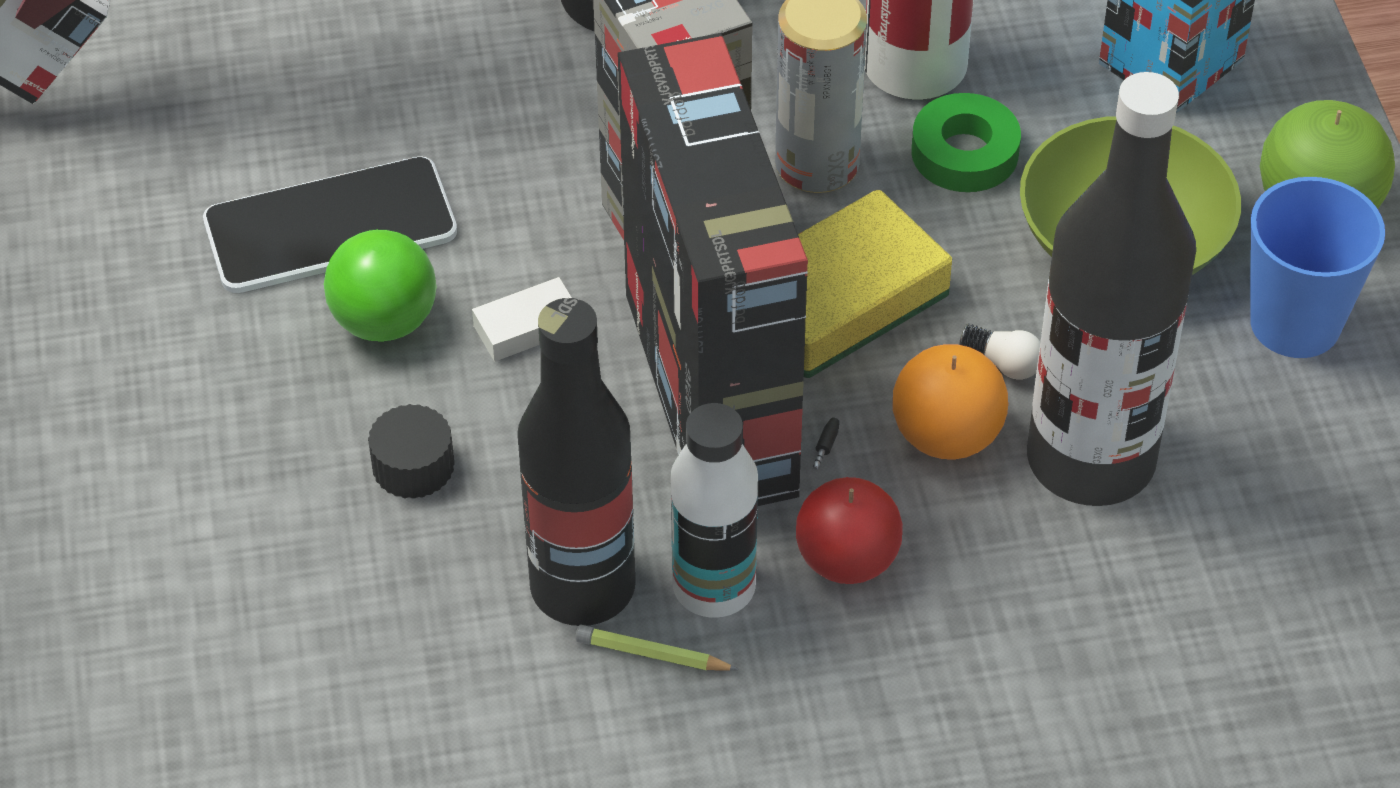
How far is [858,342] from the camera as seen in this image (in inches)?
72.46

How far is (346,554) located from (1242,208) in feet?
1.97

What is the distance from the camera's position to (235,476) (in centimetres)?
178.7

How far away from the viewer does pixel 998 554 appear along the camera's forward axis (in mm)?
1751

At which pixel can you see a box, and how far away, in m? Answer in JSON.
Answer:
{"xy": [712, 253], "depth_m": 1.614}

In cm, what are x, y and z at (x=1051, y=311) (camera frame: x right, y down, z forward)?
(19.2, -4.5, 167.8)

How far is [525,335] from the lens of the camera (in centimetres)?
183.5

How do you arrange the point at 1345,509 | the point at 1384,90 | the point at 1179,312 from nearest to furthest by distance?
1. the point at 1179,312
2. the point at 1345,509
3. the point at 1384,90

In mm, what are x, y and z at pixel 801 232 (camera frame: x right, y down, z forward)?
(61, -98, 1859)

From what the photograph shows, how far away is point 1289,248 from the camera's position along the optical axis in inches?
72.64

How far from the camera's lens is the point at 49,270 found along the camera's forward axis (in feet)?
6.19

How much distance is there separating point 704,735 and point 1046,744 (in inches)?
7.33

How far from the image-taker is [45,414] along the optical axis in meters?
1.82

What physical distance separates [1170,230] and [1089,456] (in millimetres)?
173

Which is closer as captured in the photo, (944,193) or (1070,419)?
(1070,419)

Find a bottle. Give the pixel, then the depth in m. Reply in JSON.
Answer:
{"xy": [1114, 313], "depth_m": 1.638}

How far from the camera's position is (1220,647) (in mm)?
1711

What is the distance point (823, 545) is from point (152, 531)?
387 millimetres

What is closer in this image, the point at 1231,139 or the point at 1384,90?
the point at 1231,139
